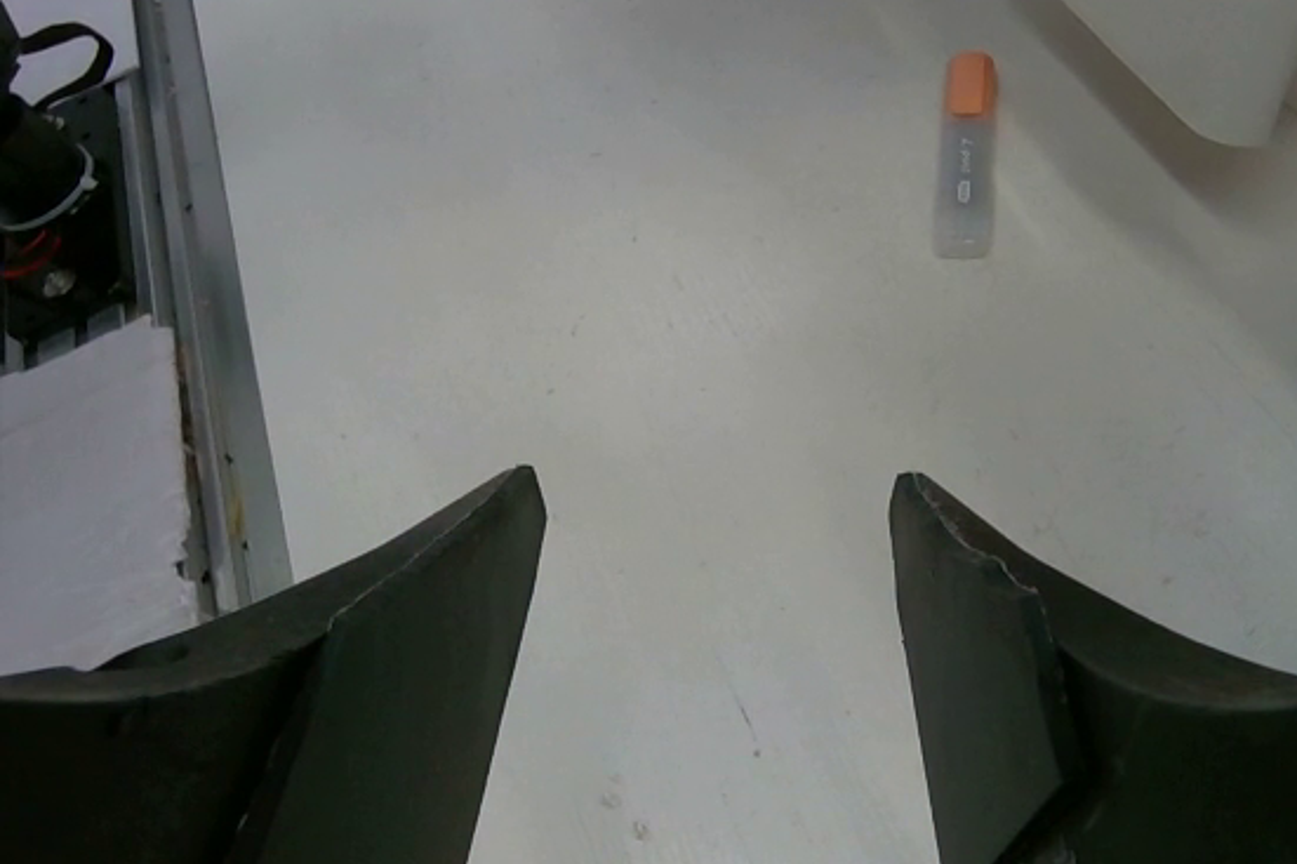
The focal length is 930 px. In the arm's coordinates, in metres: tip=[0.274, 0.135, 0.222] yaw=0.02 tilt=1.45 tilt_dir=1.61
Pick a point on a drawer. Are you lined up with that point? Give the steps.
Drawer: at (1211, 1)
Where the gripper would land if it went straight down: (834, 748)
Gap right in the picture ≈ 0.143 m
Gap up in the picture ≈ 0.200 m
Picture right, in the arm's axes = (cos(yaw), sin(yaw)) = (cos(0.02), sin(0.02)) = (1.000, 0.020)
Picture up, in the arm's axes = (-sin(yaw), cos(yaw)) = (-0.020, 1.000)
Move = gap right × picture right + gap up × picture up = 0.143 × (1.000, 0.020) + 0.200 × (-0.020, 1.000) = (0.139, 0.203) m
Goal = tip + move = (0.274, 0.135) + (0.139, 0.203) = (0.413, 0.338) m
Distance to move = √(0.139² + 0.203²) = 0.246 m
Lined up (within 0.02 m)? 0.246 ≥ 0.02, so no
